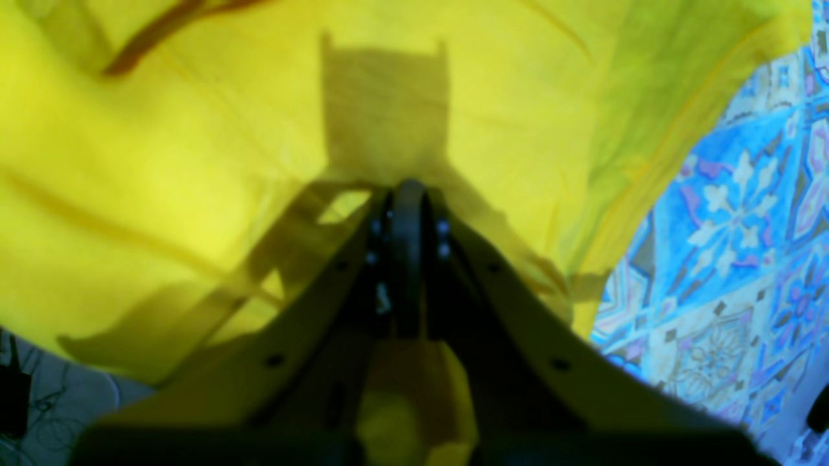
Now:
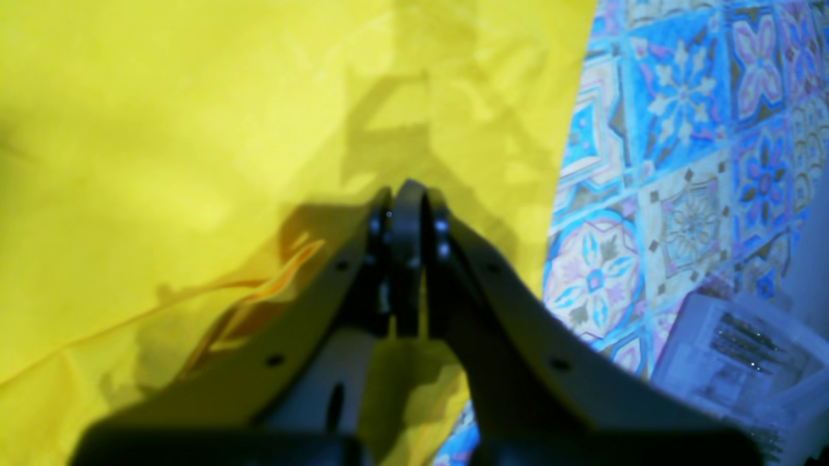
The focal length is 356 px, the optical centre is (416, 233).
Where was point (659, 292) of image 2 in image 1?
out of view
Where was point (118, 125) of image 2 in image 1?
out of view
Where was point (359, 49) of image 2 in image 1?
out of view
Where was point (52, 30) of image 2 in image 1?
out of view
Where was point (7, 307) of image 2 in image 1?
out of view
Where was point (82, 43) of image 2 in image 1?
out of view
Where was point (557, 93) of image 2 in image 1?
out of view
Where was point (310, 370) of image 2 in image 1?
on the gripper
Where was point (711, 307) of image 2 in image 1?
out of view
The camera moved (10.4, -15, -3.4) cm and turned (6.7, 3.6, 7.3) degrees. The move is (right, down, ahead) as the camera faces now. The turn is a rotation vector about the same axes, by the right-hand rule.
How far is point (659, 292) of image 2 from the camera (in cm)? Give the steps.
Same point in image 1: out of view, so can't triangulate
Estimated depth ≈ 26.0 cm
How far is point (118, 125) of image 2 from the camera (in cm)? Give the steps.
Same point in image 1: out of view, so can't triangulate
Estimated depth ≈ 12.7 cm
